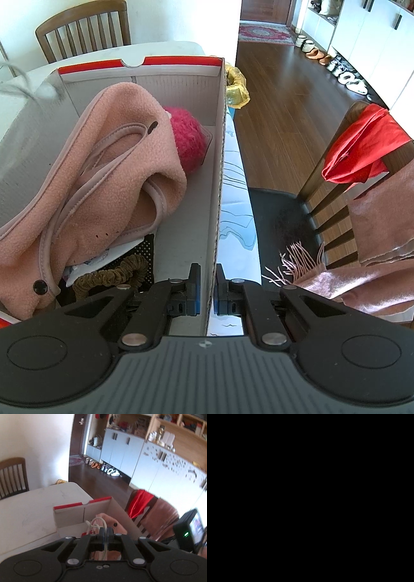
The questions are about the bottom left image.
<question>distance camera the white table at column 26, row 513
A: 76.1 centimeters B: 7.9 centimeters C: 16.8 centimeters D: 35.7 centimeters</question>
<answer>D</answer>
<question>What's farther from the viewpoint: pixel column 161, row 431 or the open box at column 84, row 512?
A: the open box at column 84, row 512 B: pixel column 161, row 431</question>
<answer>B</answer>
<question>From the camera's point of view, is pixel column 51, row 458 or pixel column 159, row 456 farther away?
A: pixel column 51, row 458 B: pixel column 159, row 456</question>
<answer>B</answer>
<question>Please report the distance between the lens and pixel column 59, row 418.
A: 158.7 centimeters B: 56.8 centimeters C: 112.7 centimeters D: 80.0 centimeters</question>
<answer>D</answer>
<question>Which of these two is further from the camera: pixel column 183, row 536, pixel column 188, row 487?
A: pixel column 183, row 536 B: pixel column 188, row 487</question>
<answer>B</answer>
<question>Compute the depth of pixel column 188, row 435 in camera coordinates.
A: 56.6 centimeters B: 113.3 centimeters</question>
<answer>B</answer>
